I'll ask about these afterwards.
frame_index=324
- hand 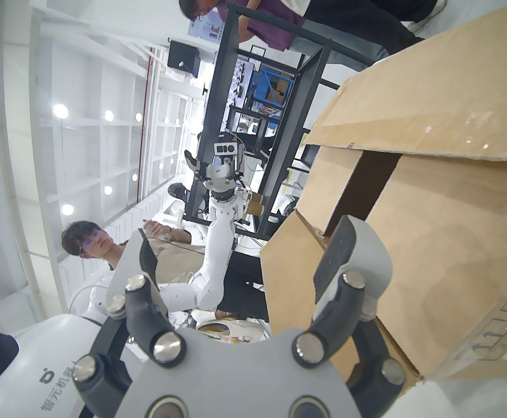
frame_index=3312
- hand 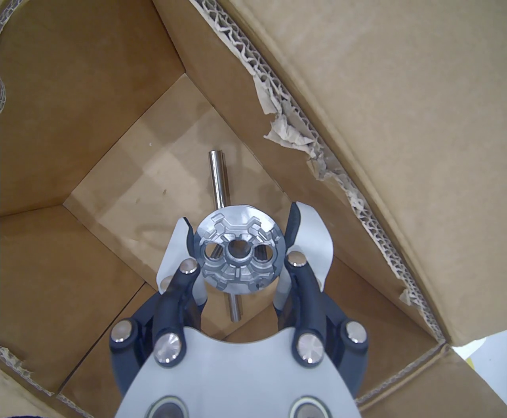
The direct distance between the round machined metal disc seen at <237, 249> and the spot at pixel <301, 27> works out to 103 mm.
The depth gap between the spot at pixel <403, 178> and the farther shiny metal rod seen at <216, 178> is 141 mm.
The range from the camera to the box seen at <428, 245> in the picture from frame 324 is 117 mm.
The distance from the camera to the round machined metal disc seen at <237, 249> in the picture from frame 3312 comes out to 110 mm.
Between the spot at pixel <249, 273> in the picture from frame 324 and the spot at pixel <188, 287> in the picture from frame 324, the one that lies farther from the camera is the spot at pixel <249, 273> in the picture from frame 324.
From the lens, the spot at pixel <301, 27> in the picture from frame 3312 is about 64 mm away.
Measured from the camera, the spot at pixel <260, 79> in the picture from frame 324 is 2664 mm away.
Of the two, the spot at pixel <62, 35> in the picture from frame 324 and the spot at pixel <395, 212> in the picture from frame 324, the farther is the spot at pixel <62, 35> in the picture from frame 324.
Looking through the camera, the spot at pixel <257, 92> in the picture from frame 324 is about 2736 mm away.
